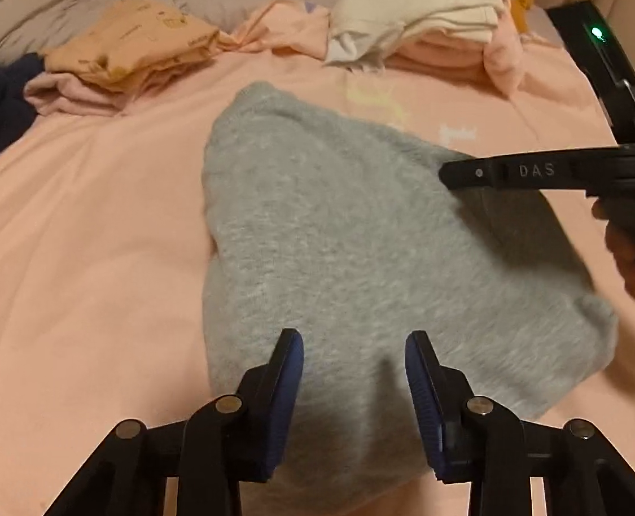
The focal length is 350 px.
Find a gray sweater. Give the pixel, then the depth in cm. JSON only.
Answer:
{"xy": [336, 271], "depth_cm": 15.9}

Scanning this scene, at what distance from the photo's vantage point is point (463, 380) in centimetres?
8.6

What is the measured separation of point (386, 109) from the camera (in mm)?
352

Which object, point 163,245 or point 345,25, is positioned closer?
point 163,245

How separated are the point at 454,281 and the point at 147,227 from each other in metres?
0.20

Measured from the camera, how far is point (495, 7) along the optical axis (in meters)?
0.34

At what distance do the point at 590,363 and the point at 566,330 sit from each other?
26 mm

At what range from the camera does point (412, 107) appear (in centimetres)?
36.3

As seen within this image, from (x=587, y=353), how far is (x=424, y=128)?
0.28m

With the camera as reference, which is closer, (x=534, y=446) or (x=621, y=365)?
(x=534, y=446)

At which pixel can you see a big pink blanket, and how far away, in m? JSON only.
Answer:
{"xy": [77, 230], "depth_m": 0.213}

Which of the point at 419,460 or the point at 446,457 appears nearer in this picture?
the point at 446,457

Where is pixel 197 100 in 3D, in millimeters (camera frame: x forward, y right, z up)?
(322, -129, 161)

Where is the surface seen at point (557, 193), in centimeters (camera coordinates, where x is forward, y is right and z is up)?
(29.9, 25.1, 6.8)

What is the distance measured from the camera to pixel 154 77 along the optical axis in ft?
1.11

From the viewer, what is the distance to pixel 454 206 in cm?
20.4

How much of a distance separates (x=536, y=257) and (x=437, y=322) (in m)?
0.09

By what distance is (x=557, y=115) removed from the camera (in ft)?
1.39

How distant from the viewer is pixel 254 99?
214mm
